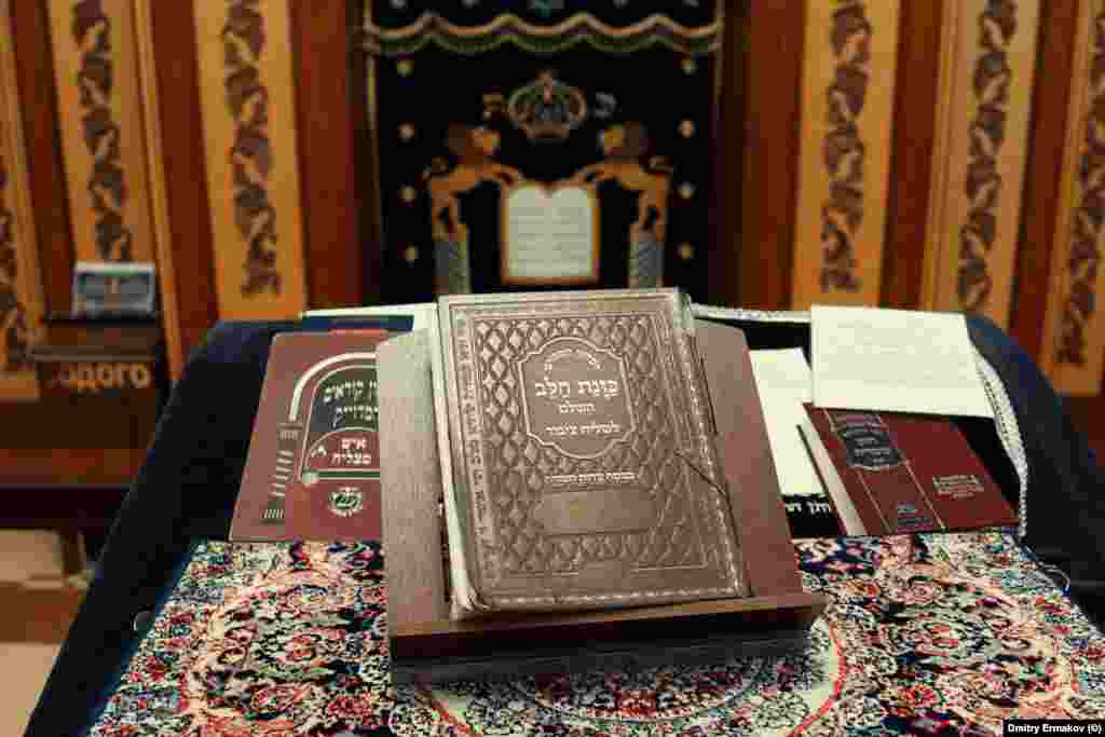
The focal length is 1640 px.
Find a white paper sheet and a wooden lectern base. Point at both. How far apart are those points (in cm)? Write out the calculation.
White paper sheet: at (894, 363), depth ≈ 181.5 cm
Wooden lectern base: at (592, 629), depth ≈ 137.6 cm
Gap in the image plane ≈ 41.1 cm
Depth gap = 181.5 - 137.6 = 43.9 cm
Total distance = sqrt(gap in the image plane^2 + depth gap^2) = sqrt(41.1^2 + 43.9^2) = 60.1 cm
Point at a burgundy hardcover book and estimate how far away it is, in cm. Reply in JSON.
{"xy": [910, 473], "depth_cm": 167.6}
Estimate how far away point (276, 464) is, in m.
1.659
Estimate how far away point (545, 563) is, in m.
1.370
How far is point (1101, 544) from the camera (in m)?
1.639
